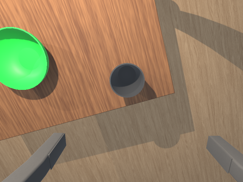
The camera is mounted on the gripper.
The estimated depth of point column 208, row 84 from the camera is 109.7 cm.
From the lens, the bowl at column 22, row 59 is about 45.1 cm away.
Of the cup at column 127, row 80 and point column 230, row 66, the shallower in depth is the cup at column 127, row 80.
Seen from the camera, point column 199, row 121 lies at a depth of 117.8 cm.
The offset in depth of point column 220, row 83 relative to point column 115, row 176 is -26.3 cm.
